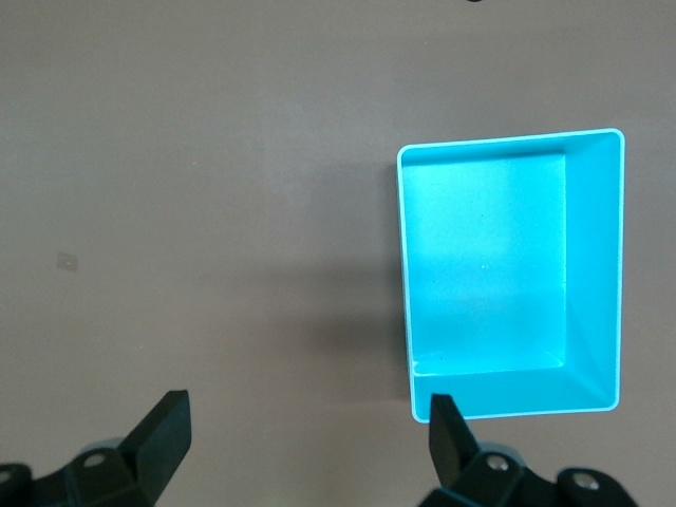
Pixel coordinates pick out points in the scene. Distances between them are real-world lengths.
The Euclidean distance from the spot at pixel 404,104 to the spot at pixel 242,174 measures 22.9 cm.
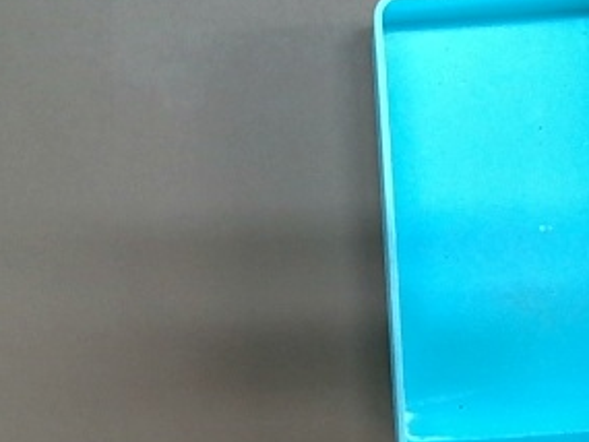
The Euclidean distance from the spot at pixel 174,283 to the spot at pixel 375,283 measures 14.0 cm.
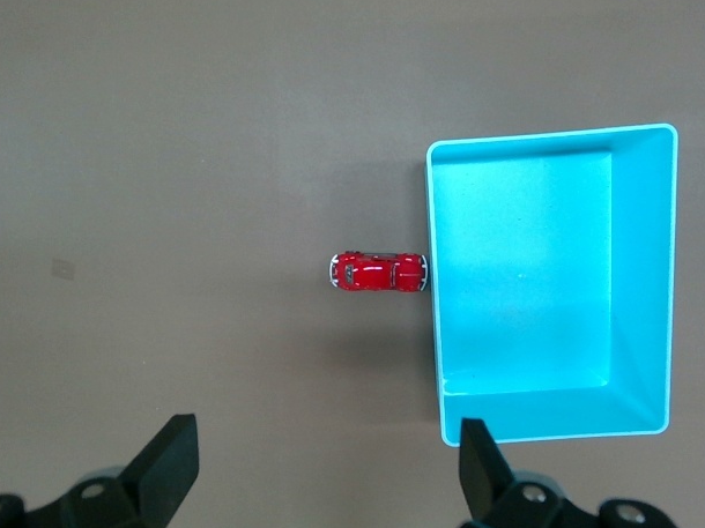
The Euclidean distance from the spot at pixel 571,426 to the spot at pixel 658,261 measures 19.9 cm.
